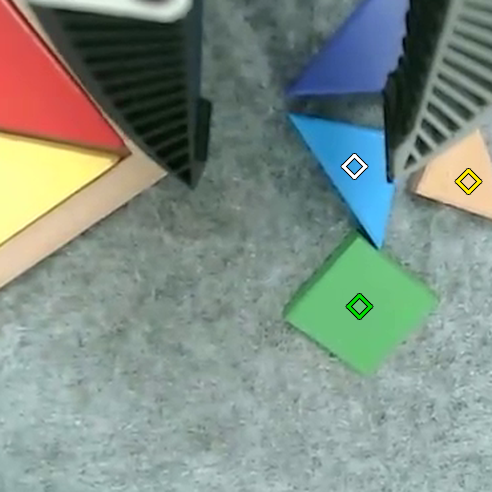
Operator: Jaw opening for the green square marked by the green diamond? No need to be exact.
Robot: 33 millimetres.
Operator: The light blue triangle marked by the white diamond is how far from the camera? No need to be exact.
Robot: 158 millimetres.
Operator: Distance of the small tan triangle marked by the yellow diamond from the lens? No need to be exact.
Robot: 162 millimetres.
